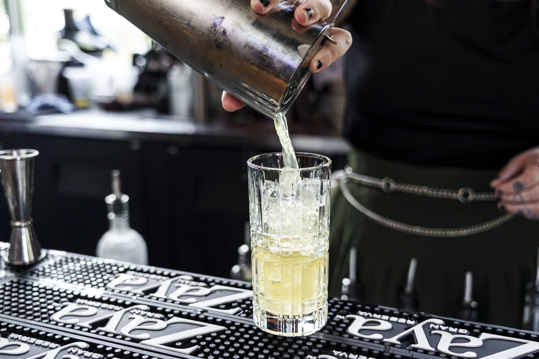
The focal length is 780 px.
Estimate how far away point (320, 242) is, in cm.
73.5
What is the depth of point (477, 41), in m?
0.996
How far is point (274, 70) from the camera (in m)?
0.702
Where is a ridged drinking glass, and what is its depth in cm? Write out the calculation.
Position in the image: (289, 243)
Opposite edges: (281, 154), (291, 335)
Span in pixels = sqrt((291 - 281)**2 + (335 - 154)**2) = 181 px
Actual span ~ 16.9 cm
Distance from the camera = focal length * actual span / span in pixels = 780 * 16.9 / 181 = 72.8 cm
